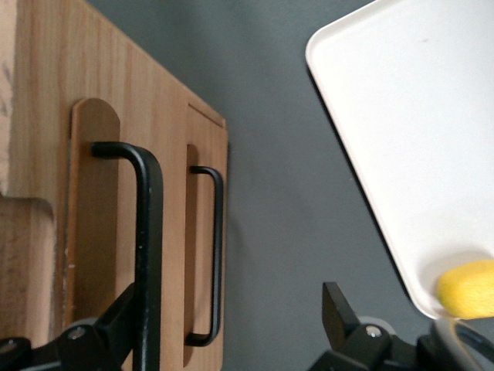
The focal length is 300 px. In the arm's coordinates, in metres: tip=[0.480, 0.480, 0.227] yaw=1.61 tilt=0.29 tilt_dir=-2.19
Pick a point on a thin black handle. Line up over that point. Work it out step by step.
Thin black handle: pixel (144, 162)
Going straight down, the gripper lands at: (287, 233)
Error right in the image ≈ -0.034 m
Error up in the image ≈ 0.064 m
Image right, in the arm's axes = (cos(yaw), sin(yaw)) = (cos(1.61), sin(1.61)) = (-0.039, 0.999)
Image up, in the arm's axes = (-sin(yaw), cos(yaw)) = (-0.999, -0.039)
Move = error right * image right + error up * image up = -0.034 * (-0.039, 0.999) + 0.064 * (-0.999, -0.039) = (-0.063, -0.036) m
New position = tip + move = (0.480, 0.480) + (-0.063, -0.036) = (0.417, 0.444) m
Length of the move = sqrt((-0.063)^2 + (-0.036)^2) = 0.073 m
Lined up already (within 0.02 m)? 0.073 >= 0.02, so no
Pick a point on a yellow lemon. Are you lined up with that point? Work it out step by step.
Yellow lemon: pixel (465, 287)
Going straight down, the gripper lands at: (287, 233)
Error right in the image ≈ 0.188 m
Error up in the image ≈ -0.049 m
Image right, in the arm's axes = (cos(yaw), sin(yaw)) = (cos(1.61), sin(1.61)) = (-0.039, 0.999)
Image up, in the arm's axes = (-sin(yaw), cos(yaw)) = (-0.999, -0.039)
Move = error right * image right + error up * image up = 0.188 * (-0.039, 0.999) + (-0.049) * (-0.999, -0.039) = (0.042, 0.190) m
New position = tip + move = (0.480, 0.480) + (0.042, 0.190) = (0.522, 0.670) m
Length of the move = sqrt(0.042^2 + 0.190^2) = 0.195 m
Lined up (within 0.02 m)? 0.195 >= 0.02, so no
